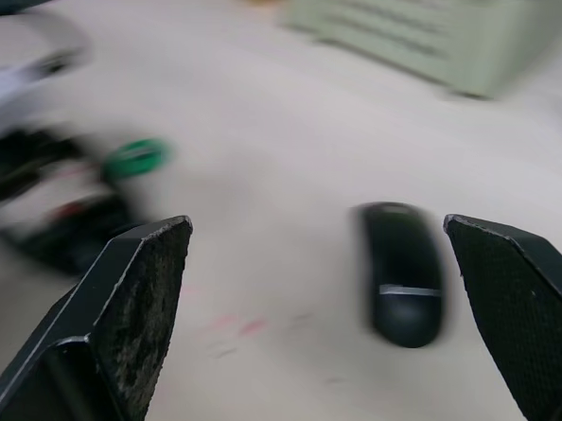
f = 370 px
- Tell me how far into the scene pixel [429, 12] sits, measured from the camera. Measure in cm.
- 36.8 cm from the camera.
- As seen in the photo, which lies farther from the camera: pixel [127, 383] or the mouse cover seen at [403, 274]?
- The mouse cover seen at [403, 274], it's more distant.
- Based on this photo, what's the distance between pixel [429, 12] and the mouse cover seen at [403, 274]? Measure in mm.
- It comes to 292 mm.
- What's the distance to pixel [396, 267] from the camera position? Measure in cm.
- Depth: 23.0 cm.
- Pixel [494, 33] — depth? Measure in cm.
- I'd estimate 33.8 cm.
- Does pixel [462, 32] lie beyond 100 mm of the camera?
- yes
